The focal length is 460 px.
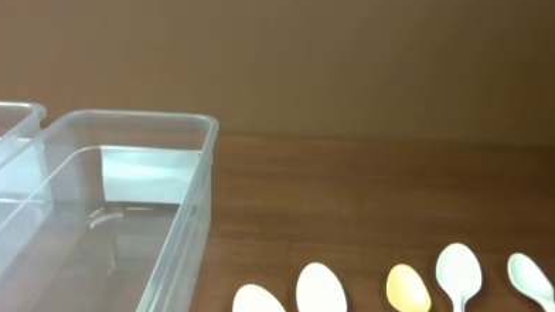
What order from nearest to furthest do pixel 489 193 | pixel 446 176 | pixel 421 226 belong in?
pixel 421 226, pixel 489 193, pixel 446 176

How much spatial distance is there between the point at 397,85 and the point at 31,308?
18.44 inches

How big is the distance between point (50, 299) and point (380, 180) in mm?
346

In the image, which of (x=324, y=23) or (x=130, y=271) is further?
(x=324, y=23)

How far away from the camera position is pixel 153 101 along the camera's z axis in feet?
2.023

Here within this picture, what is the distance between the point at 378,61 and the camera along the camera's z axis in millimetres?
585

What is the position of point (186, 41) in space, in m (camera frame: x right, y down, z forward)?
(-0.109, -0.138, 0.580)

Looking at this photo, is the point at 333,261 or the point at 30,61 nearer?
the point at 333,261

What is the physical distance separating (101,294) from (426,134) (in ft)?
1.511

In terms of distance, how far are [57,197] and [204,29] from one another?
268mm

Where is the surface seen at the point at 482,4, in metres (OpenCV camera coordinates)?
(0.251, -0.185, 0.550)

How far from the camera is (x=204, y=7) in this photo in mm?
562

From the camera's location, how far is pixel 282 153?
1.896 feet

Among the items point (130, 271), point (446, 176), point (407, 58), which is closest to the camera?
point (130, 271)

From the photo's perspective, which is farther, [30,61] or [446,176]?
[30,61]

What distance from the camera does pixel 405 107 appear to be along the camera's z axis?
611mm

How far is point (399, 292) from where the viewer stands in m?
0.344

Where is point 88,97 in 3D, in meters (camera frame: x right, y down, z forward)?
(-0.240, -0.074, 0.616)

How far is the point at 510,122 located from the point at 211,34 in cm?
41.9

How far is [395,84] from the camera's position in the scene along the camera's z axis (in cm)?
59.7

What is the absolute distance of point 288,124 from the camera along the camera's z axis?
2.056 ft

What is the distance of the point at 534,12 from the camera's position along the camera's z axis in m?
0.551

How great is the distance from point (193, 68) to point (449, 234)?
368 millimetres
